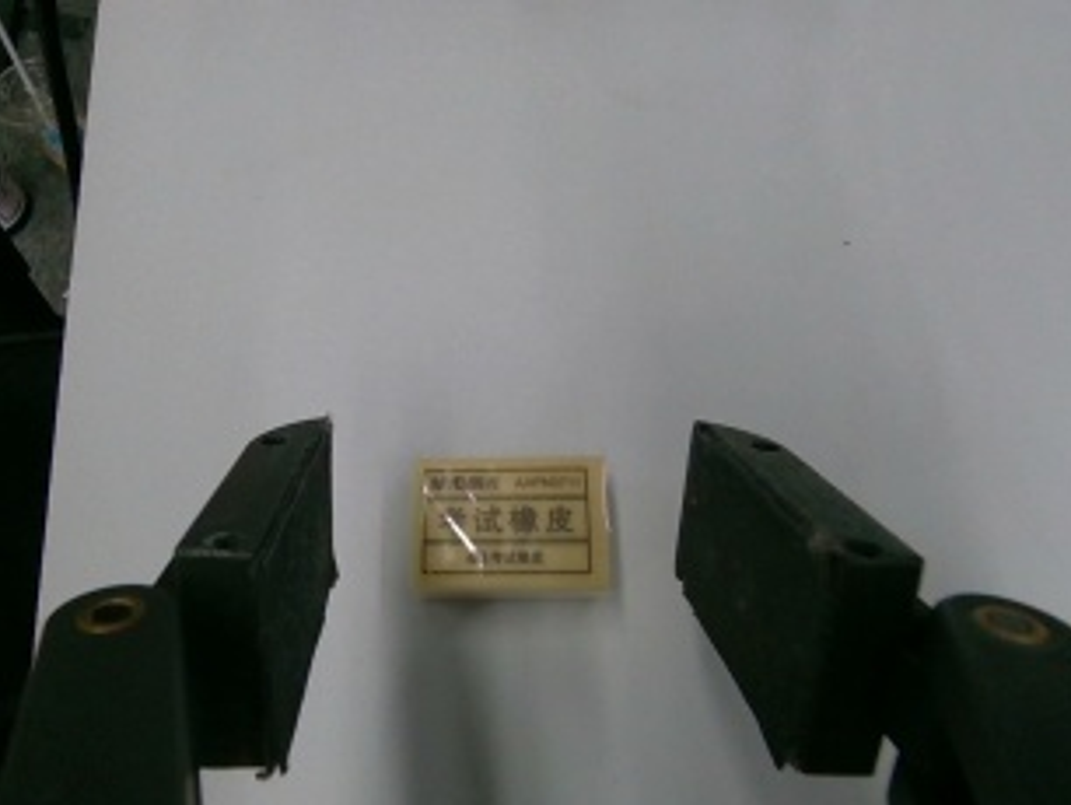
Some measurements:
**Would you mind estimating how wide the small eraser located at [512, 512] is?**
Approximately 2.2 cm.

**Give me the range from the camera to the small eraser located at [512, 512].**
Approximately 12.6 cm.

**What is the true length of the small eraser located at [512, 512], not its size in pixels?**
Approximately 3.2 cm.

